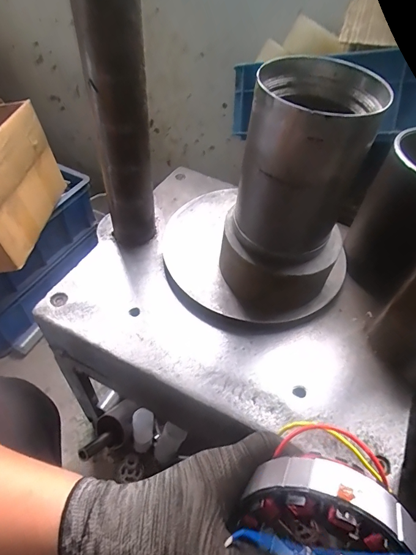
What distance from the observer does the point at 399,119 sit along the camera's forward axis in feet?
1.750

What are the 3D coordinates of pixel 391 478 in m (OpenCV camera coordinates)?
(0.185, 0.202, 0.361)

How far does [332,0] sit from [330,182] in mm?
649

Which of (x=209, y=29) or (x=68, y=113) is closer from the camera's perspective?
(x=209, y=29)

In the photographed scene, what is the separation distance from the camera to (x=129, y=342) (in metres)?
0.439

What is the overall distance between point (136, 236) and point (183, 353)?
196 mm

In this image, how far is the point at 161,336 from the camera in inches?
17.63

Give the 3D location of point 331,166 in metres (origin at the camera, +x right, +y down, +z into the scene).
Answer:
(0.116, -0.103, 0.335)

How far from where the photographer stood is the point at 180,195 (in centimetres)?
62.3

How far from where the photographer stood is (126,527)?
0.227 metres

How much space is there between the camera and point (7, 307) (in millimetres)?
836

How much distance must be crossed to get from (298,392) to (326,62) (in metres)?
0.352

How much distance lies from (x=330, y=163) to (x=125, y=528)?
1.075ft

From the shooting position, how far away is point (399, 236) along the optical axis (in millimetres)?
456

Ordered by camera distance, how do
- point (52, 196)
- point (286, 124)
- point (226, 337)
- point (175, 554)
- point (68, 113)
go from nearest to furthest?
point (175, 554)
point (286, 124)
point (226, 337)
point (52, 196)
point (68, 113)

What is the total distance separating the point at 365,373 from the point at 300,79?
340 mm

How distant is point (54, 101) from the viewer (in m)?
1.202

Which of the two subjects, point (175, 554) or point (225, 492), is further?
point (225, 492)

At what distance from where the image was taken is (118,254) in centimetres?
52.9

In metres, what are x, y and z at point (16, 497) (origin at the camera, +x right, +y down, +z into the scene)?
(-0.131, 0.150, 0.244)

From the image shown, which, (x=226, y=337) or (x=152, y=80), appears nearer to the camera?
(x=226, y=337)

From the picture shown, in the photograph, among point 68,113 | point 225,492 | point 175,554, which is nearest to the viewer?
point 175,554

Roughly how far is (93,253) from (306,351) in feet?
1.063
